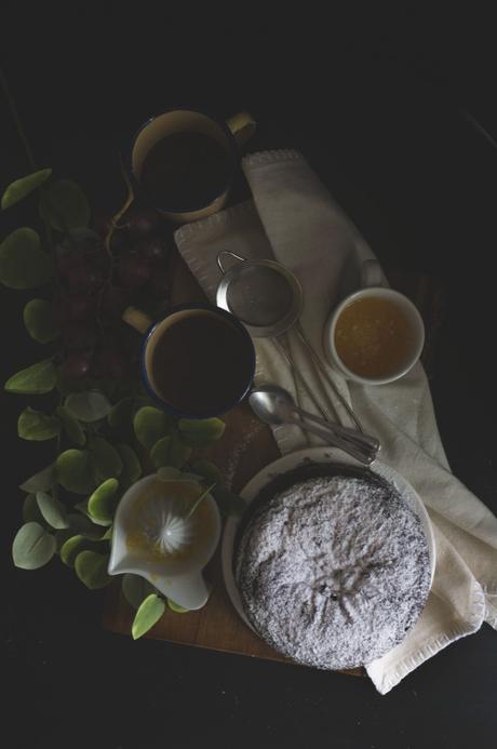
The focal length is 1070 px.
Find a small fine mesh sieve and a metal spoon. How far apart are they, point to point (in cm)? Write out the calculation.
Small fine mesh sieve: at (259, 296), depth ~ 98.8 cm
Metal spoon: at (290, 413), depth ~ 96.9 cm
Difference in the image plane ~ 11.0 cm
Depth difference = 98.8 - 96.9 = 1.9 cm
Distance = sqrt(difference in the image plane**2 + depth difference**2) = sqrt(11.0**2 + 1.9**2) = 11.2 cm
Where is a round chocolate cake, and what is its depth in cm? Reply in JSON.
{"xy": [332, 570], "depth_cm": 90.7}
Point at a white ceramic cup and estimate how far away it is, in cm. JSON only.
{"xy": [380, 293], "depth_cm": 95.6}
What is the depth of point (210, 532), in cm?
94.7
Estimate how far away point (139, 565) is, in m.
0.916
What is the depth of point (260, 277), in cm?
99.0
